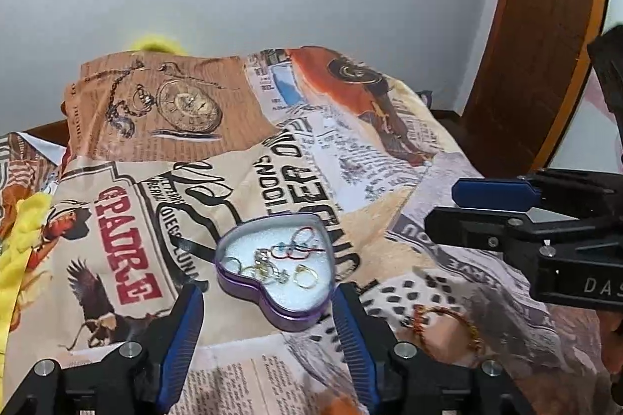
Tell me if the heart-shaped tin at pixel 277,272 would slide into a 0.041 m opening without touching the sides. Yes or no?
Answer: No
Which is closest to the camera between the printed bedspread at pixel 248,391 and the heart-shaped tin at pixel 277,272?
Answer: The printed bedspread is closer.
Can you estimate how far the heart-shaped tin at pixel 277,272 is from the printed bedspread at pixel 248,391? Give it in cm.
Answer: They're about 9.8 cm apart.
